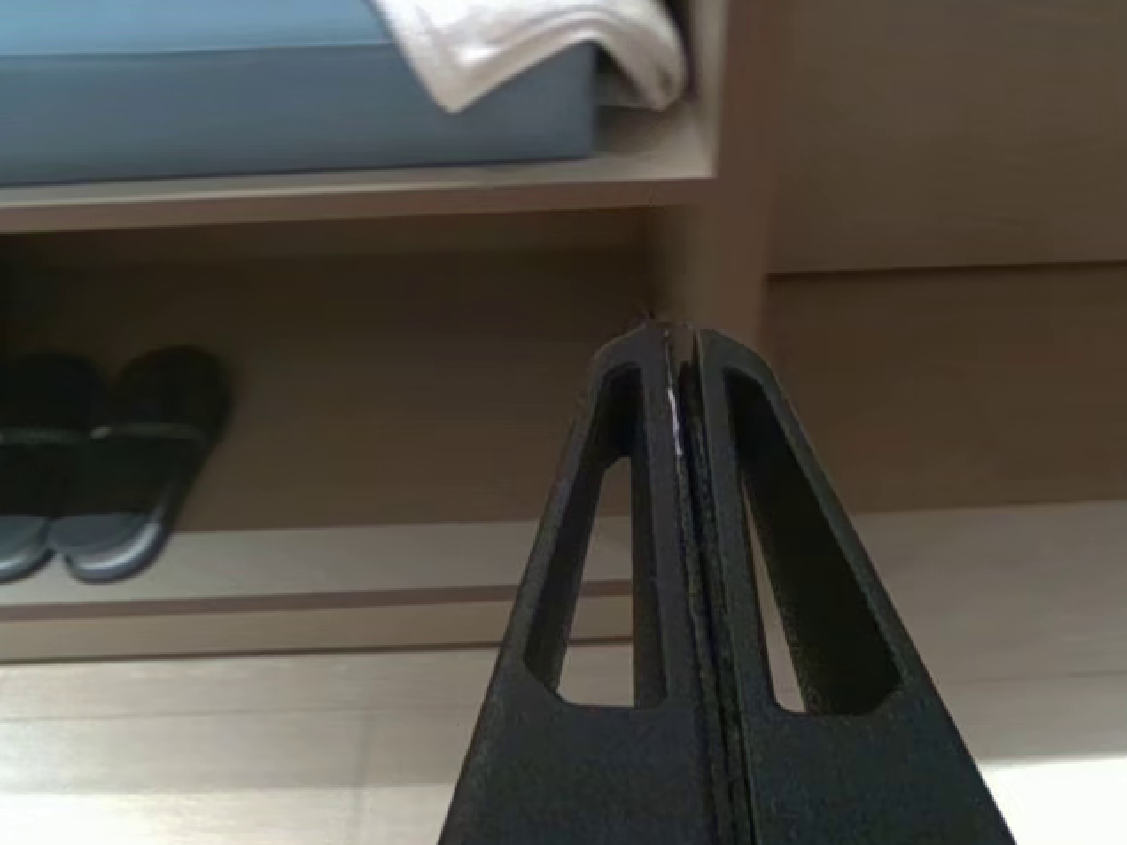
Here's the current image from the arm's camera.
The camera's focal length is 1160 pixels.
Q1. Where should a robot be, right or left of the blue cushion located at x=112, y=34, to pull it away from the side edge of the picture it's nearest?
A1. right

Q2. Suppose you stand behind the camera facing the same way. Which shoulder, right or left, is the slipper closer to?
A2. left

